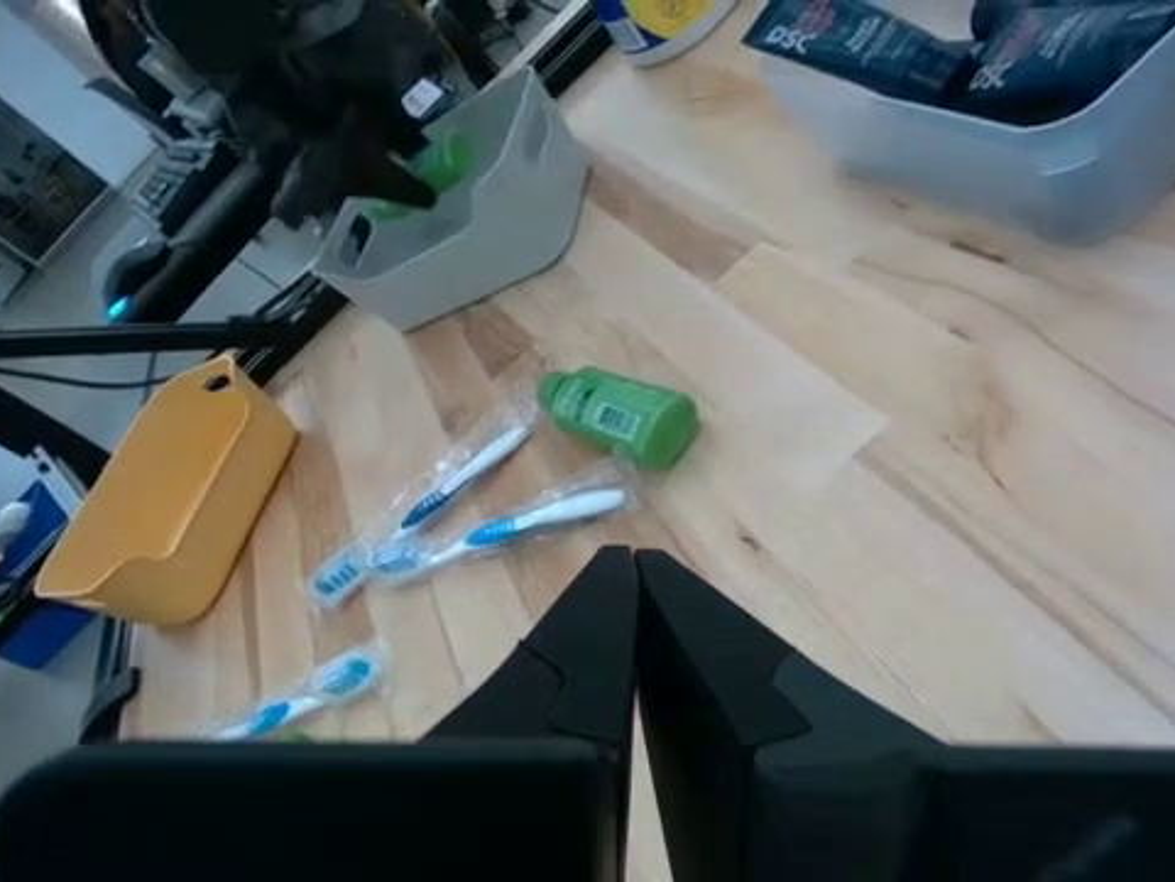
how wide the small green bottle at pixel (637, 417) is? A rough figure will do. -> 37mm
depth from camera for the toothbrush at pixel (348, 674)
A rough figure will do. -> 410mm
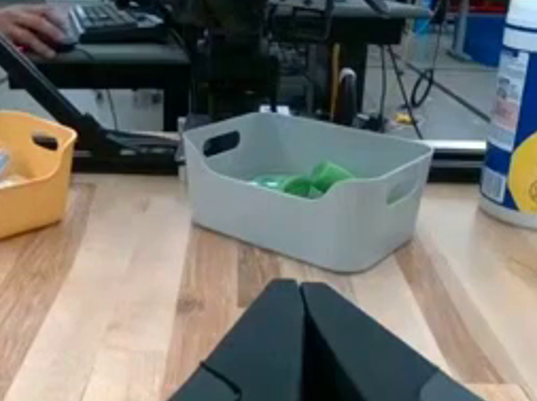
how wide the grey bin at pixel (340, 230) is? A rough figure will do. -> 203mm
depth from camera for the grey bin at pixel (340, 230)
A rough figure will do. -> 533mm
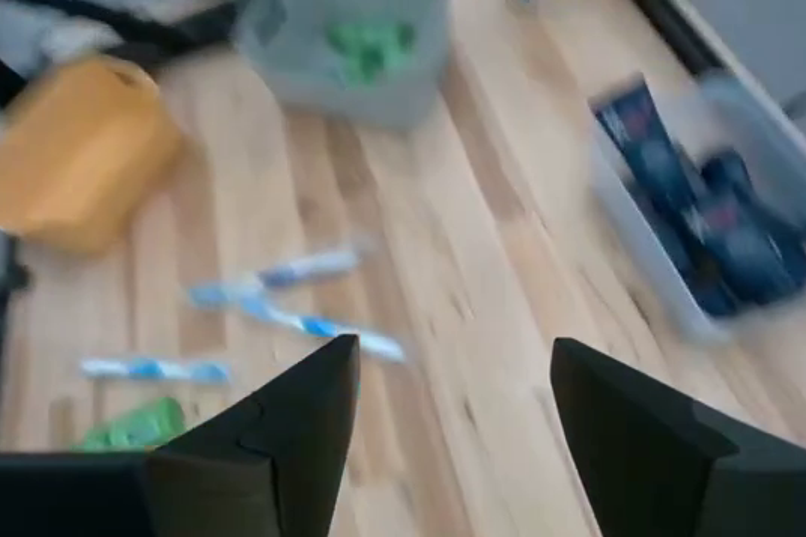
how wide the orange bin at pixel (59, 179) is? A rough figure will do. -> 160mm
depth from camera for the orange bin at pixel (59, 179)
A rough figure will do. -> 556mm
